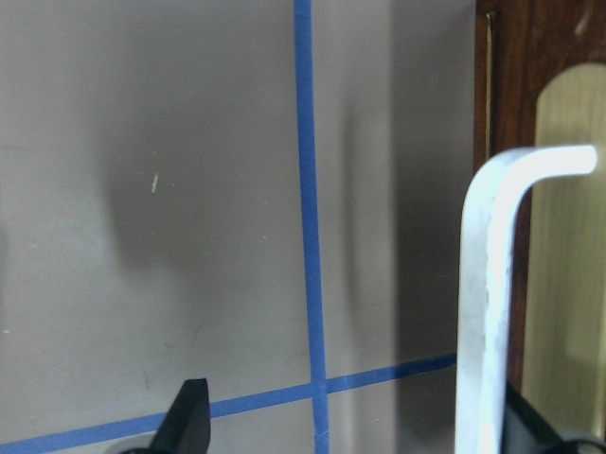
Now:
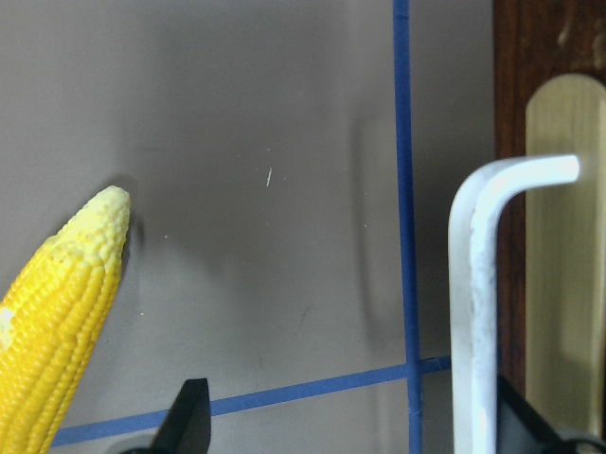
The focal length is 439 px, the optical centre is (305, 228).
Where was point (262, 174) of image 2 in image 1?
[148, 181]
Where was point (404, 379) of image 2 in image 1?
[309, 400]
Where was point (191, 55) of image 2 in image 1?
[66, 50]
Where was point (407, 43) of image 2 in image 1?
[309, 48]
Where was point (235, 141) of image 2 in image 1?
[116, 145]
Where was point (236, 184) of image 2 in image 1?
[118, 192]
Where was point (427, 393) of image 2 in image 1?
[334, 414]
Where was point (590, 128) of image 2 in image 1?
moved
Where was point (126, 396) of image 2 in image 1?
out of view
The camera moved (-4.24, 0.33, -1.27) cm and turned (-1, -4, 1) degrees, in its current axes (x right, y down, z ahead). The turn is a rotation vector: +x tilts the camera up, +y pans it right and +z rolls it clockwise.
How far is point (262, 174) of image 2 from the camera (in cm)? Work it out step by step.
In image 1: (148, 181)
Lens distortion: small
Corrected for the turn = (148, 181) rotated by (1, 4, -1) degrees = (181, 177)
Parallax in x = 181 - 262 = -81 px
Pixels from centre = 181 - 305 = -124 px
Depth = (focal length × move right - pixels from centre × move ahead) / parallax = (439 × (-4.24) - (-124) × (-1.27)) / (-81) = (-1861.36 - 157.48) / (-81) = -2018.84 / (-81) = 24.9 cm
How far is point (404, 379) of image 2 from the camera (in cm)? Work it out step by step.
In image 1: (309, 400)
Lens distortion: small
Corrected for the turn = (309, 400) rotated by (1, 4, -1) degrees = (343, 391)
Parallax in x = 343 - 404 = -61 px
Pixels from centre = 343 - 305 = 38 px
Depth = (focal length × move right - pixels from centre × move ahead) / parallax = (439 × (-4.24) - 38 × (-1.27)) / (-61) = (-1861.36 - (-48.26)) / (-61) = -1813.1 / (-61) = 29.7 cm
